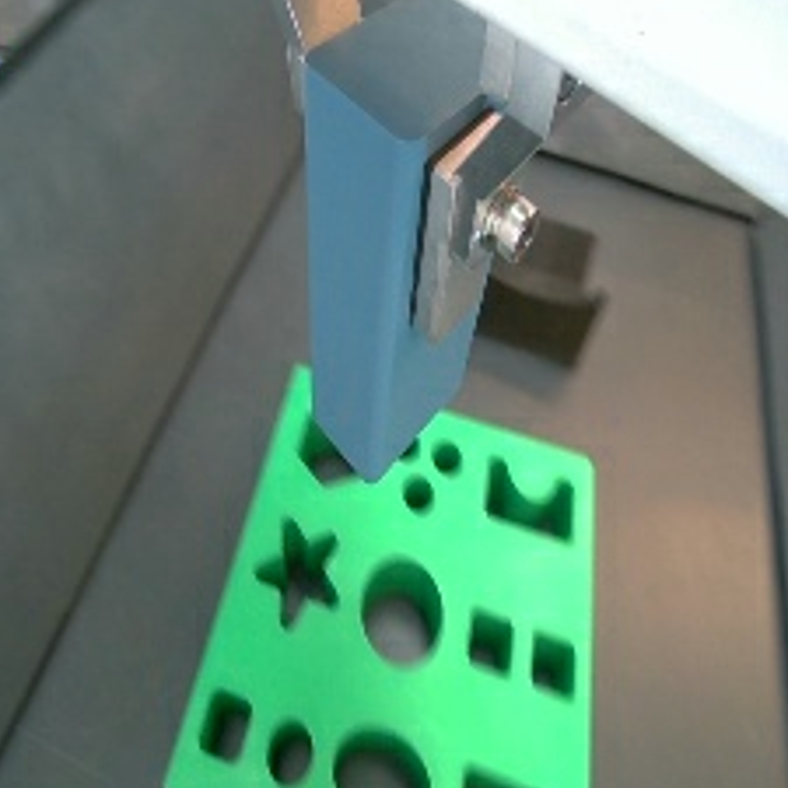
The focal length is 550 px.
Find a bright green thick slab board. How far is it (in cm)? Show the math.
Location: (481, 537)
Edges: (229, 583), (590, 686)
Apparent size = √((590 − 229)² + (686 − 583)²) = 375 px
True size ≈ 22.9 cm
Depth = focal length × true size / apparent size = 550 × 22.9 / 375 = 33.6 cm
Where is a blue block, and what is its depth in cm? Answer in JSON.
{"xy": [383, 96], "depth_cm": 11.5}
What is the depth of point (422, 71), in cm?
12.1
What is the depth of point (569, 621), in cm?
34.8
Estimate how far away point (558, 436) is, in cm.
47.0
